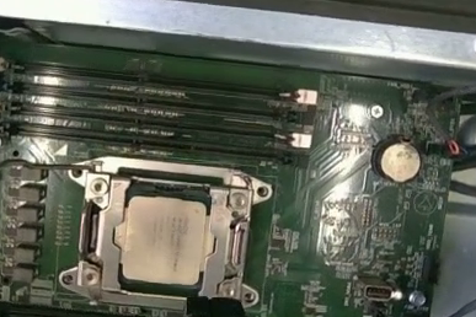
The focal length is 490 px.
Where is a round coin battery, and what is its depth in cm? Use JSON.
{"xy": [394, 159], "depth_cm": 24.5}
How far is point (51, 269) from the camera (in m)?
0.254
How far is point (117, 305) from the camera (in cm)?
25.4
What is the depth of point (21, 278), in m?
0.250
